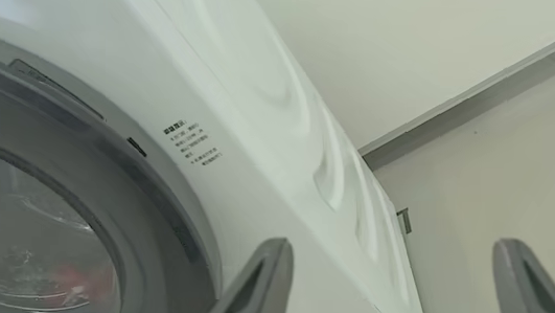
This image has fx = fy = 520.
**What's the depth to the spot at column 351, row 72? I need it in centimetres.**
Somewhere near 107.5 cm.

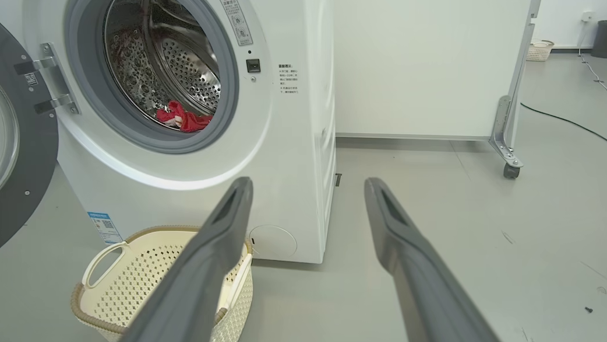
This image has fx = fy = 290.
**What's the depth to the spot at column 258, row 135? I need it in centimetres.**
Somewhere near 52.8 cm.

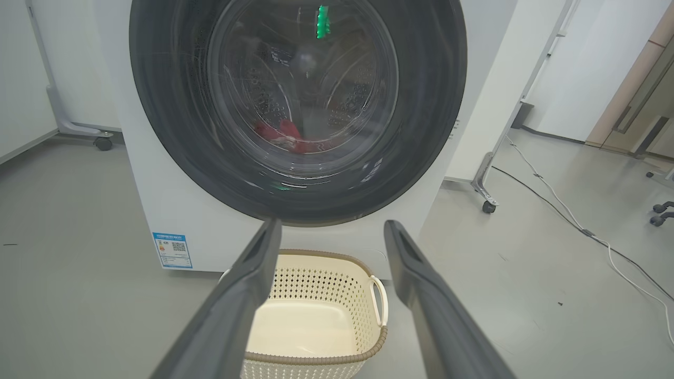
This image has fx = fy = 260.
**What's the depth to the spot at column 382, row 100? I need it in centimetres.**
Somewhere near 42.5 cm.

